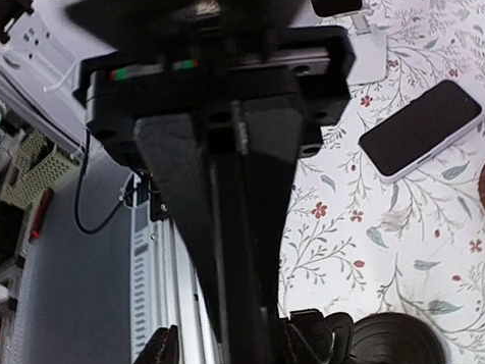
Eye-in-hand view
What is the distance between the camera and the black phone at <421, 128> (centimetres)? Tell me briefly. 35.5cm, roughly.
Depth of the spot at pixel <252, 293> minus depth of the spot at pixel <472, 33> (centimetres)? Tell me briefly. -30.4cm.
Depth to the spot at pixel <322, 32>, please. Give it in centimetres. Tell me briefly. 11.0cm or so.
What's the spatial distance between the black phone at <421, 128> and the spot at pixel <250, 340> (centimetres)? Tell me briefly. Looks like 35.8cm.
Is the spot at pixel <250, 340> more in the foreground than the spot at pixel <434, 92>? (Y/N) Y.
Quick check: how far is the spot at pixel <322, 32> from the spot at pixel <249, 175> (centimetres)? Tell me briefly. Roughly 5.6cm.
